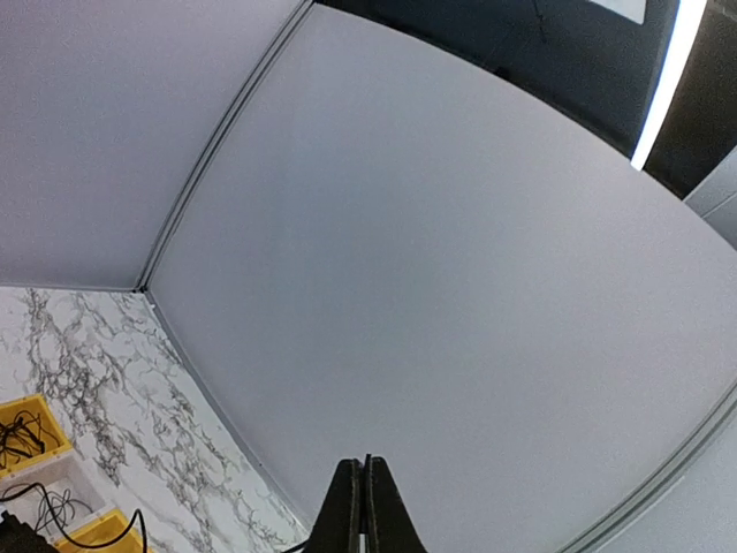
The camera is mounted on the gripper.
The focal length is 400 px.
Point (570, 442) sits 531 millimetres from the camera.
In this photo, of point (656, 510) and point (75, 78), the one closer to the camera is point (656, 510).
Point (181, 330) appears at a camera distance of 999 millimetres.
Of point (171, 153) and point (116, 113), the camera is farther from point (171, 153).
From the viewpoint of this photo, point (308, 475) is 766 millimetres away.
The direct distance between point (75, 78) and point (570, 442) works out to 1147 millimetres.
